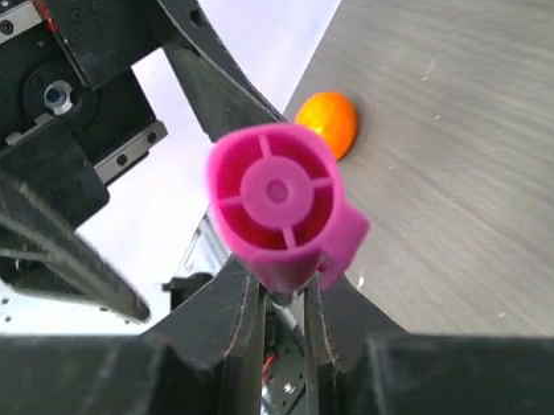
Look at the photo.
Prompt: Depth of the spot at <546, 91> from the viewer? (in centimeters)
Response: 42.3 cm

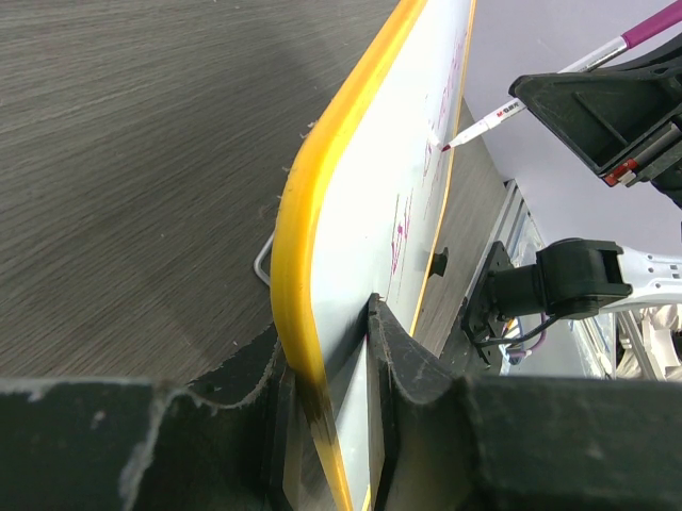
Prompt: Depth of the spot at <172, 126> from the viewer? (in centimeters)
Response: 26.2 cm

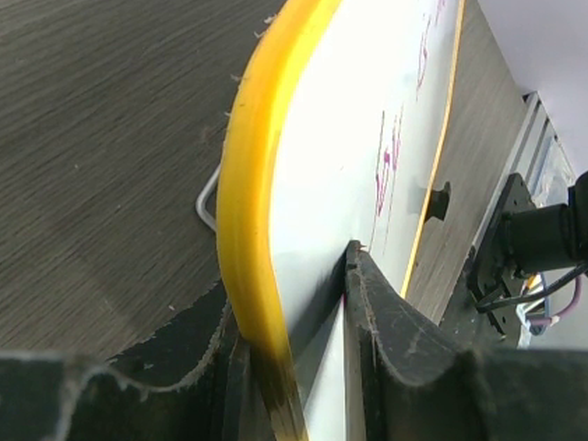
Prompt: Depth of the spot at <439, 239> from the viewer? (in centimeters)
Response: 46.5 cm

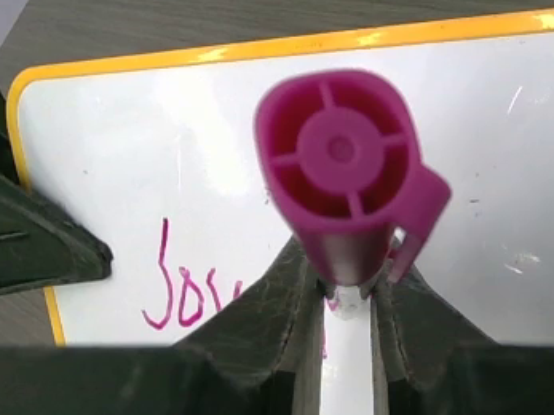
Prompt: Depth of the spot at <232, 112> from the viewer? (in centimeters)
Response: 21.1 cm

